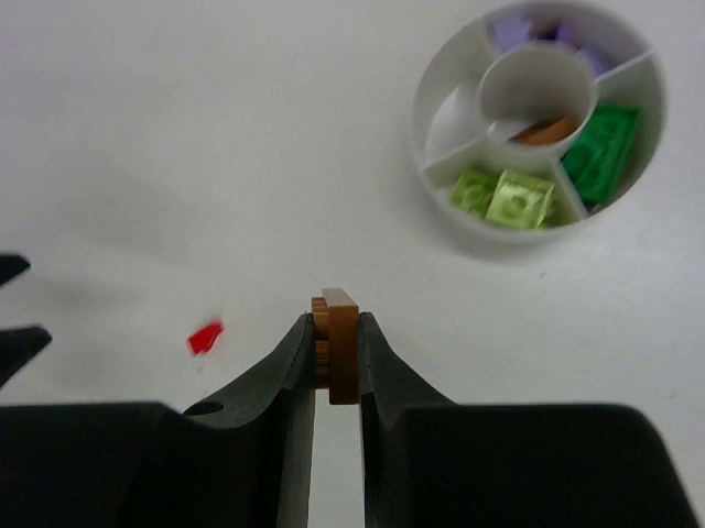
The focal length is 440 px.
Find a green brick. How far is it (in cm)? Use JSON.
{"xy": [520, 204], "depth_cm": 27.5}
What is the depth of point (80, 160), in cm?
48.6
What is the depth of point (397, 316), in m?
0.375
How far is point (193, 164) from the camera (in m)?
0.443
